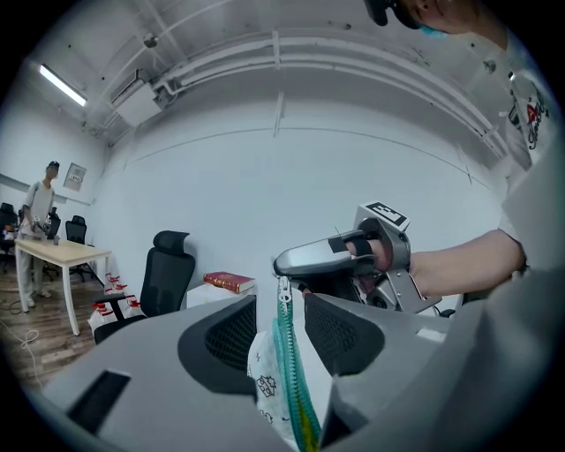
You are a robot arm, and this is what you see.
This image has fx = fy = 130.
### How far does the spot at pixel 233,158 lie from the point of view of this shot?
105.9 cm.

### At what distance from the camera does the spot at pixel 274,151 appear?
102.3 cm.

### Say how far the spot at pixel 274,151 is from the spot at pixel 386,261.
113.6 cm.

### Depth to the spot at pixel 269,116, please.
111.4 cm.

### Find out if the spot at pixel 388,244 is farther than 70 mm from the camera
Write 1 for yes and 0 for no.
1

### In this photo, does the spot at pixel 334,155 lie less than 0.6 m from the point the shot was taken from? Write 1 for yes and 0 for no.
0

